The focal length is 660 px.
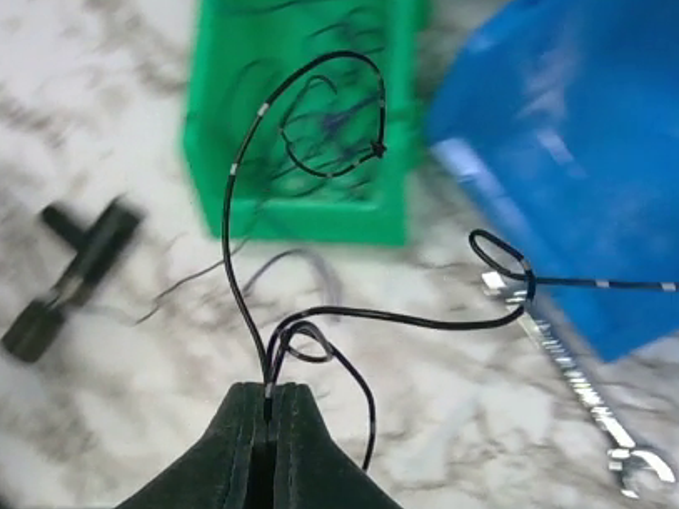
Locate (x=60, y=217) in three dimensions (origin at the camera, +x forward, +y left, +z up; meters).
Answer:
(0.435, 0.188, 0.025)

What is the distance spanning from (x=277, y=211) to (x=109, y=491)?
0.22m

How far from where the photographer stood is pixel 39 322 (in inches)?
16.40

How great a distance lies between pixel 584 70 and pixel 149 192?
27.9cm

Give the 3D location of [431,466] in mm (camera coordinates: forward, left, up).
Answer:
(374, -53, -123)

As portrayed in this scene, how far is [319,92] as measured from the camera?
0.42 meters

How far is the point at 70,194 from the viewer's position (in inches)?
17.97

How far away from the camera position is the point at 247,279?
1.371 ft

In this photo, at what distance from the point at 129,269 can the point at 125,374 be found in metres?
0.07

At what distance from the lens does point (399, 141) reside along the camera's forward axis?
12.97 inches

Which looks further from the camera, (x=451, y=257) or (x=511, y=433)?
(x=451, y=257)

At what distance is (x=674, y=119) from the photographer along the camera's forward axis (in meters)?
0.37

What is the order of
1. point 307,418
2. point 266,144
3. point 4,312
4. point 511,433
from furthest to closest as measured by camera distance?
point 4,312 > point 266,144 > point 511,433 > point 307,418

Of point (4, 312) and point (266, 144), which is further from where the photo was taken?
point (4, 312)

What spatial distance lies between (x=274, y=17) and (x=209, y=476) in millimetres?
385

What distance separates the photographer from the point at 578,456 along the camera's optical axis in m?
0.36

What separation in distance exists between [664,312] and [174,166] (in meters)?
0.31

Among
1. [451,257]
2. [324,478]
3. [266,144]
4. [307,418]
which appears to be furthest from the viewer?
[266,144]

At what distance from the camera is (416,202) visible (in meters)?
0.40

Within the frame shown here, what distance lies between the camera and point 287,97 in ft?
1.39

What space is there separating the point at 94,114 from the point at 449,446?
0.33 meters

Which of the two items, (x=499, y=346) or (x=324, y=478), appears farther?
(x=499, y=346)

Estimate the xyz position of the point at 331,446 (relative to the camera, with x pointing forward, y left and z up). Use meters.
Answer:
(0.101, 0.001, -0.030)
